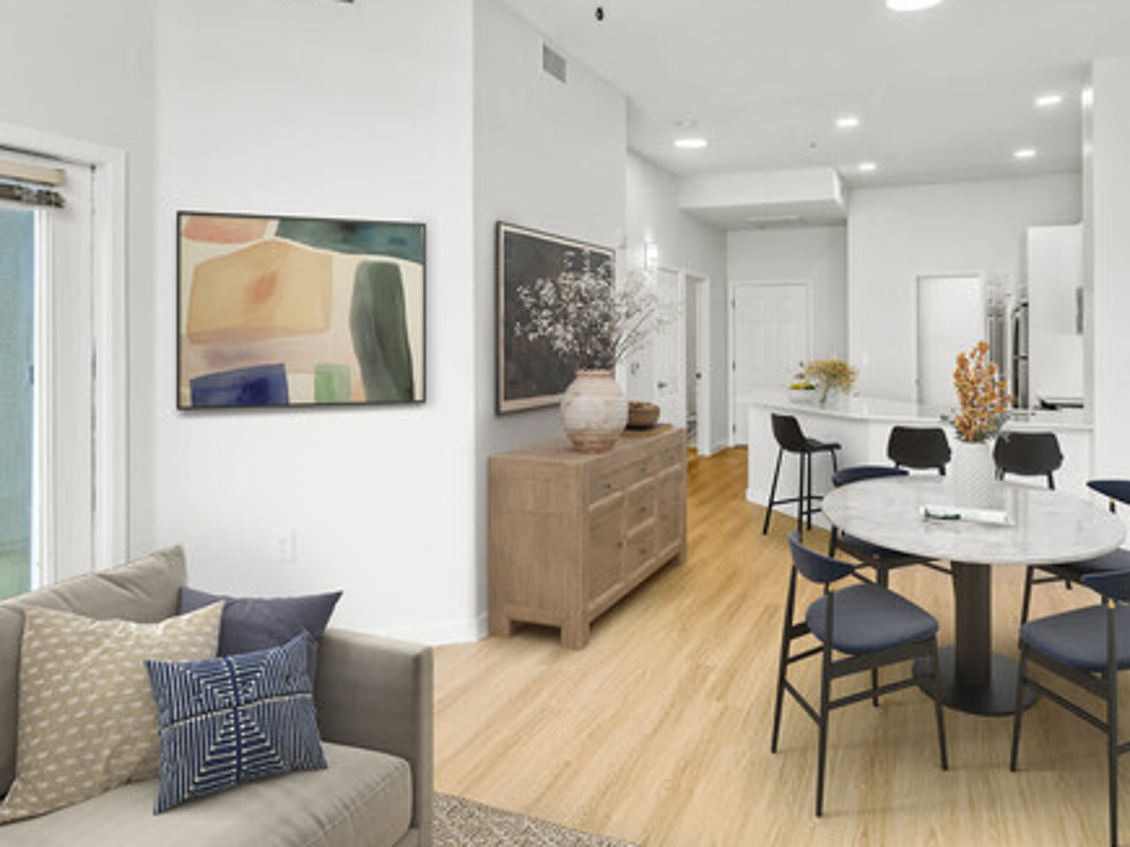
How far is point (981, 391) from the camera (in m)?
3.105
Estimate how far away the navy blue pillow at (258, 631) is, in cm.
210.0
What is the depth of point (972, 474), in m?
3.139
